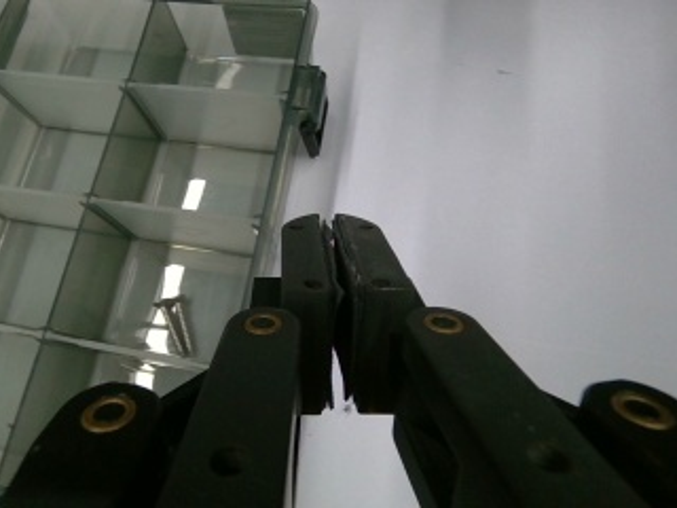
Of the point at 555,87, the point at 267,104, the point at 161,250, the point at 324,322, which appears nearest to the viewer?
the point at 324,322

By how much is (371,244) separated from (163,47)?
0.507 ft

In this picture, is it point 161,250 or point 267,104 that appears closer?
point 267,104

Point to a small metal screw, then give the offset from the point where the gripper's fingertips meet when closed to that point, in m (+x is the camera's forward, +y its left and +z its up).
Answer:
(183, 331), offset (0.069, 0.062, -0.029)

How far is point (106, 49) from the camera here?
223mm

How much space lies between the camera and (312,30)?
187 millimetres

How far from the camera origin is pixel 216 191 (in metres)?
0.199

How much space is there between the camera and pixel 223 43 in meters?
0.209

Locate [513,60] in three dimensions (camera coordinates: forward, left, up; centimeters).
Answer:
(21.7, -7.9, 8.9)

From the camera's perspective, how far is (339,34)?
22.3cm

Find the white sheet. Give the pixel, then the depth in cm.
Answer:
(568, 159), 20.2 cm

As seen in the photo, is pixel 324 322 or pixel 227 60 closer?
pixel 324 322

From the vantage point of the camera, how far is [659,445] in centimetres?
5.7

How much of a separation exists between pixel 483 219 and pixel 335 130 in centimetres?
7.5

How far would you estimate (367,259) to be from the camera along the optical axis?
90 mm

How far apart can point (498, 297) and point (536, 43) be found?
0.123 metres

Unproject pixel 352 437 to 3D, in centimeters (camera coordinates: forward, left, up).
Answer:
(17.0, -0.5, -6.7)

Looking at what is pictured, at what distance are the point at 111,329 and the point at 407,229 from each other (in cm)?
12.8

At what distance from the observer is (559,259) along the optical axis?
0.190 meters
